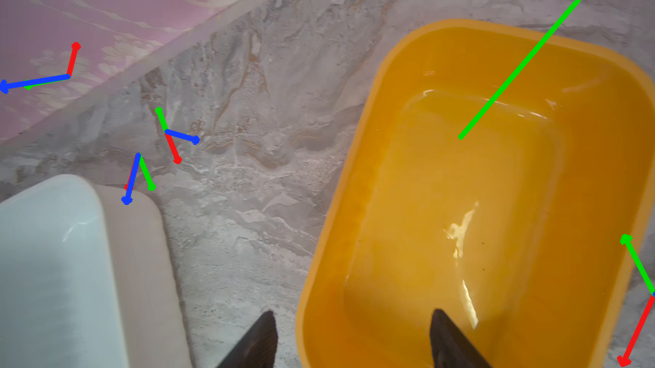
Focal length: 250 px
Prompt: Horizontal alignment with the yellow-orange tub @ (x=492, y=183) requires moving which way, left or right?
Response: Right

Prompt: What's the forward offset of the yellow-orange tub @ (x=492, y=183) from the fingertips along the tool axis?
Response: Roughly 12.0 cm

